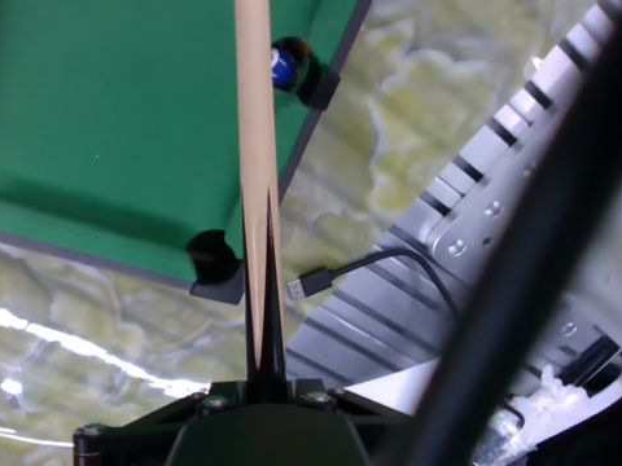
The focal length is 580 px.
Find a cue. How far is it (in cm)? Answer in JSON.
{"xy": [255, 91], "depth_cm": 16.6}
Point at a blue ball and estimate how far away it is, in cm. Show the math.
Location: (284, 66)
Edge pixels: (284, 49), (284, 87)
Size in pixels = 87 - 49 = 38 px
Actual size: about 2.4 cm
Distance = focal length * actual size / size in pixels = 580 * 2.4 / 38 = 36.6 cm
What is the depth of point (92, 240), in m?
0.40
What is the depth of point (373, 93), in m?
0.46
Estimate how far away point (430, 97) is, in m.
0.47
